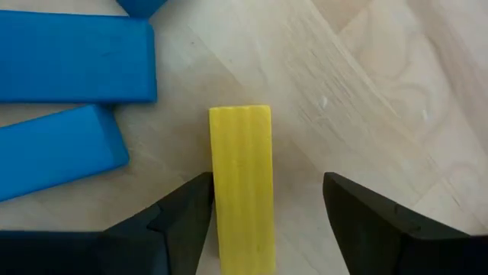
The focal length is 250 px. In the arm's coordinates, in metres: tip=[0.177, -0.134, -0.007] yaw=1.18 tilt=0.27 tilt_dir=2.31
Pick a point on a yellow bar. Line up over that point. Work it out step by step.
Yellow bar: pixel (242, 176)
Where the gripper would land: (269, 180)
Offset right in the picture ≈ -0.014 m
Offset up in the picture ≈ 0.005 m
Picture right, in the arm's axes = (cos(yaw), sin(yaw)) = (cos(1.18), sin(1.18)) = (0.381, 0.925)
Picture up, in the arm's axes = (-sin(yaw), cos(yaw)) = (-0.925, 0.381)
Move = offset right × picture right + offset up × picture up = -0.014 × (0.381, 0.925) + 0.005 × (-0.925, 0.381) = (-0.010, -0.011) m
Goal = tip + move = (0.177, -0.134) + (-0.010, -0.011) = (0.167, -0.145) m
Length of the move = √((-0.010)² + (-0.011)²) = 0.015 m
Lined up already (within 0.02 m)? 0.015 < 0.02, so yes
